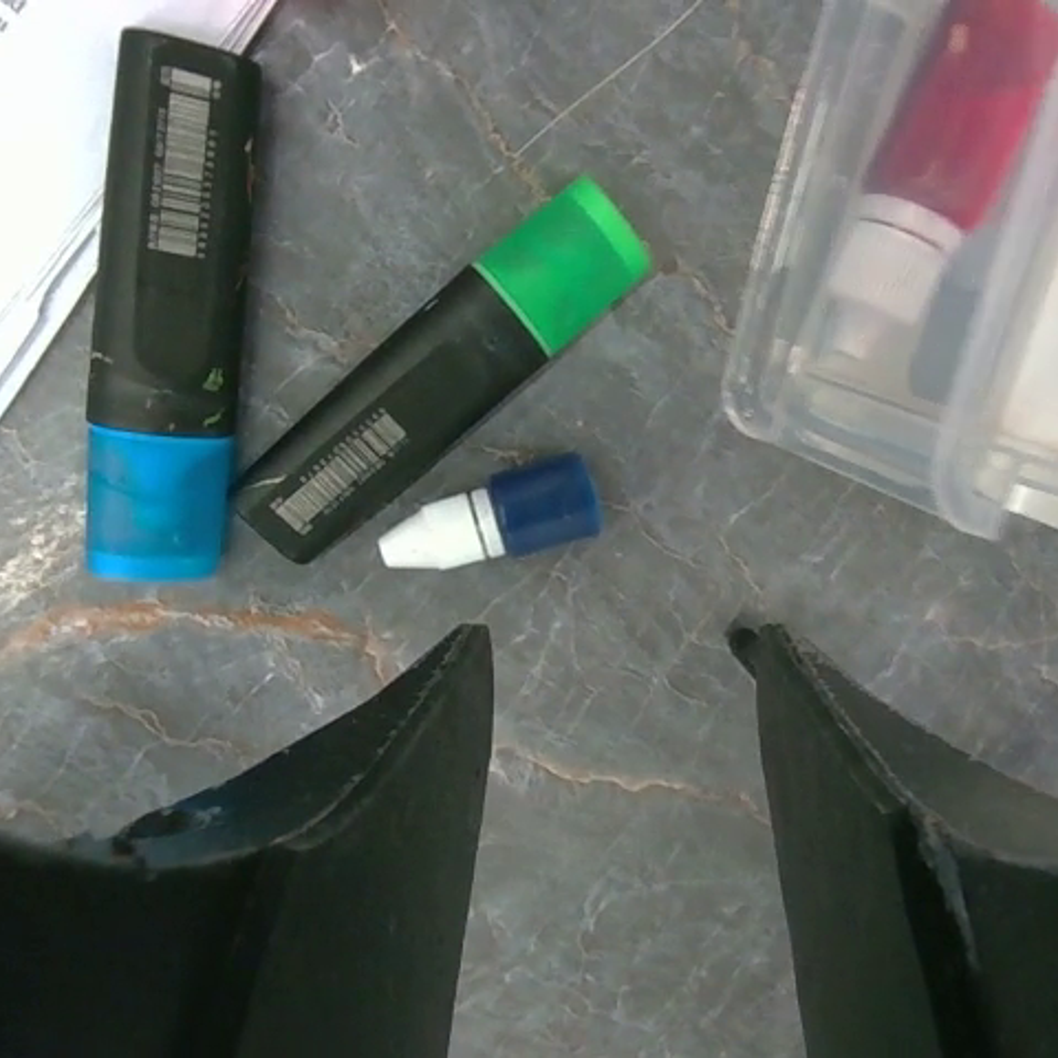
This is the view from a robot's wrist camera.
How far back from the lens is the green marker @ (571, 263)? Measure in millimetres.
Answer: 209 millimetres
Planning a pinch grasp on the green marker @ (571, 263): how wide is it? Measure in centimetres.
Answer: 2.6 centimetres
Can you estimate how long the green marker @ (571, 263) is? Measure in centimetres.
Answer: 10.5 centimetres
